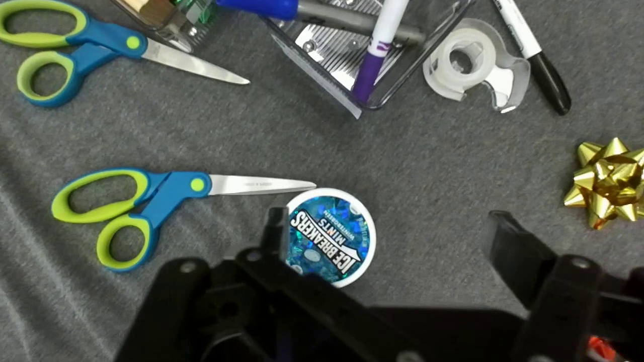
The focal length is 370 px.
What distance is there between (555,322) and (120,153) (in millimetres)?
308

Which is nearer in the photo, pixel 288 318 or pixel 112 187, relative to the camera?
pixel 288 318

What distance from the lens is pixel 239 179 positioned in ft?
0.96

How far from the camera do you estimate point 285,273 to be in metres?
0.10

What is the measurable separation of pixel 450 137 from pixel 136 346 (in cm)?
27.5

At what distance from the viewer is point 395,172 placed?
0.30 m

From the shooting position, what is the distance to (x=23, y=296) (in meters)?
0.30

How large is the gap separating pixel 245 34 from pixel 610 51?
29.7 cm

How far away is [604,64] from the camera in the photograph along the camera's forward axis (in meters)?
0.30

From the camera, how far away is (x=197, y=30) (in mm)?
290

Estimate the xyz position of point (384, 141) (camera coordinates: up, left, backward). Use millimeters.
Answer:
(34, -51, -300)

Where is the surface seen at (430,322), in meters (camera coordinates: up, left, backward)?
(-0.034, -0.027, -0.090)

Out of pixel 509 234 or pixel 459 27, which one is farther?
pixel 459 27

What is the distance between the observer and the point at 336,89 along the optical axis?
0.916 ft

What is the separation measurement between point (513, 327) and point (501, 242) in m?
0.07

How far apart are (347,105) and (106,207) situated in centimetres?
20.5

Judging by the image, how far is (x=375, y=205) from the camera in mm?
301

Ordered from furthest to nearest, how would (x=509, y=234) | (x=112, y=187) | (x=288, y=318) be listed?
(x=112, y=187) → (x=509, y=234) → (x=288, y=318)

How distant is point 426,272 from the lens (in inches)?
11.87

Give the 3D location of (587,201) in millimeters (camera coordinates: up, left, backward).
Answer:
(-14, -211, -293)

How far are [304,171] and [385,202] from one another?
0.07m

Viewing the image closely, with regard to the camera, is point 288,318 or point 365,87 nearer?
point 288,318

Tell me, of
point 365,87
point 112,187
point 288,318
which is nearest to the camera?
point 288,318
